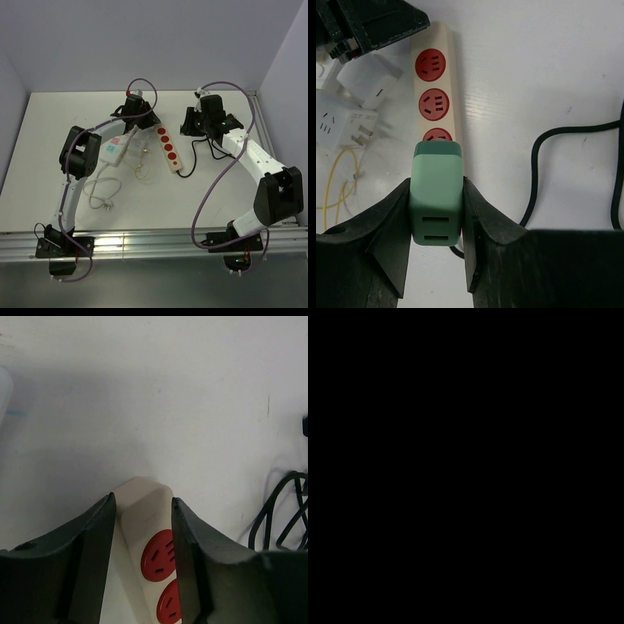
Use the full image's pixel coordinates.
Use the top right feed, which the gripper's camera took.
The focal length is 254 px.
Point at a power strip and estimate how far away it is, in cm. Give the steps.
Position in the image: (437, 70)
Edges: (415, 89), (457, 84)
Size in the image = sqrt((457 - 415)^2 + (89 - 84)^2) = 42 px
Actual size ≈ 5.0 cm
Distance from the camera = focal length * actual size / size in the image = 254 * 5.0 / 42 = 30.2 cm
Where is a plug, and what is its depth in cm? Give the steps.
Position in the image: (437, 192)
Edges: (410, 192), (462, 192)
Size in the image = 462 - 410 = 52 px
Actual size ≈ 2.5 cm
Distance from the camera = focal length * actual size / size in the image = 254 * 2.5 / 52 = 12.2 cm
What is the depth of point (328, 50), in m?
0.259
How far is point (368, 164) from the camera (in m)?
0.356
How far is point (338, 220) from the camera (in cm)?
38.0
